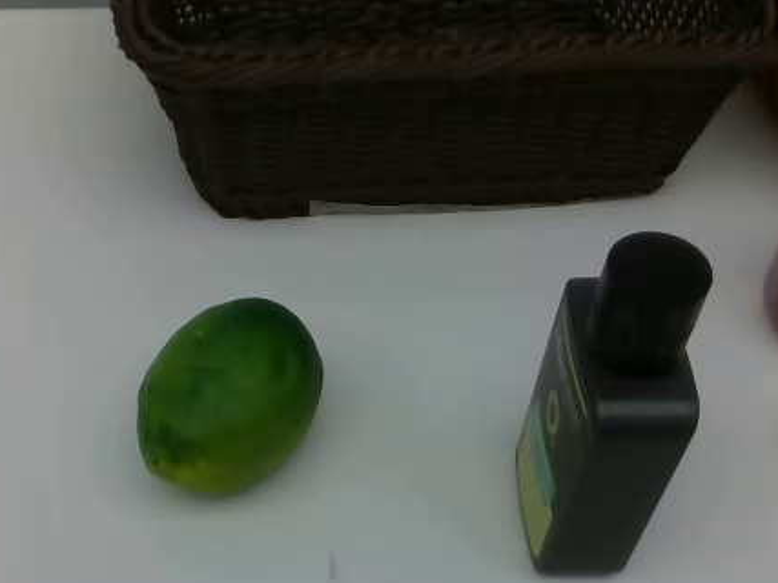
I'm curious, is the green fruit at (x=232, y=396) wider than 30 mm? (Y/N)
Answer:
Y
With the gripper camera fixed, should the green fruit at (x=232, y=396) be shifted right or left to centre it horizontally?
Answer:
Right
